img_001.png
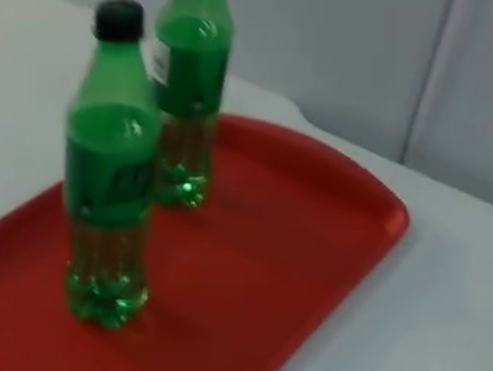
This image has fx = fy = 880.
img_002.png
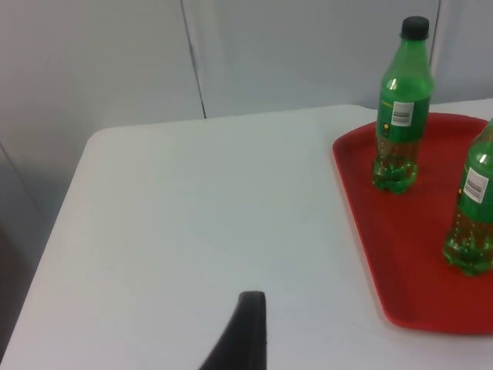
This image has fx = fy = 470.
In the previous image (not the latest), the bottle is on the left.
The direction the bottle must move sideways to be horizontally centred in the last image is left.
